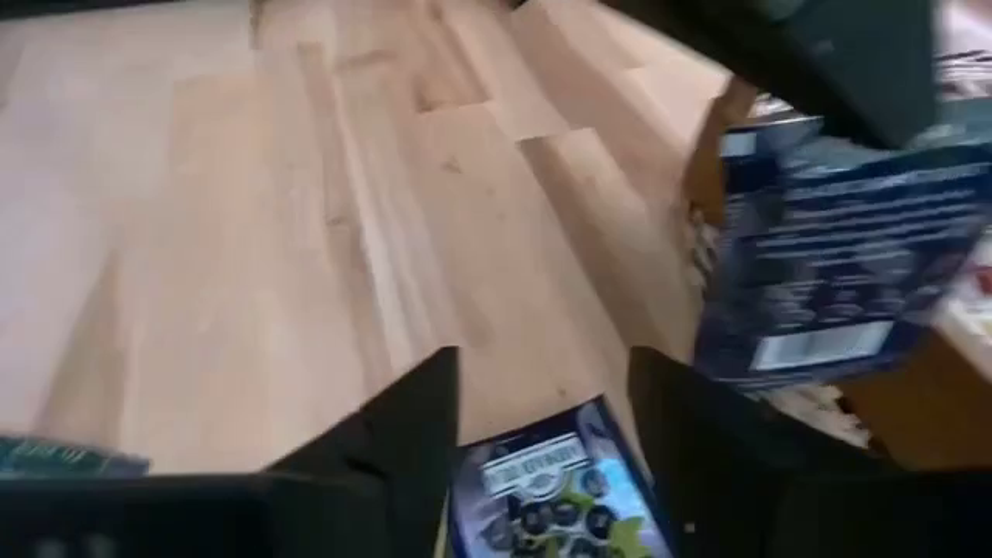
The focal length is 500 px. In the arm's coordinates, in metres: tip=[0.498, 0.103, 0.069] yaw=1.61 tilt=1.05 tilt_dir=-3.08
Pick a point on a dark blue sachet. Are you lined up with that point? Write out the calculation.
Dark blue sachet: at (552, 499)
Going straight down, the gripper lands at: (549, 469)
Gap right in the picture ≈ 0.001 m
Gap up in the picture ≈ -0.010 m
Picture right, in the arm's axes = (cos(yaw), sin(yaw)) = (cos(1.61), sin(1.61)) = (-0.039, 0.999)
Picture up, in the arm's axes = (-sin(yaw), cos(yaw)) = (-0.999, -0.039)
Move = gap right × picture right + gap up × picture up = 0.001 × (-0.039, 0.999) + (-0.010) × (-0.999, -0.039) = (0.010, 0.001) m
New position = tip + move = (0.498, 0.103) + (0.010, 0.001) = (0.508, 0.104) m
Length of the move = √(0.010² + 0.001²) = 0.010 m
Lined up (within 0.02 m)? 0.010 < 0.02, so yes
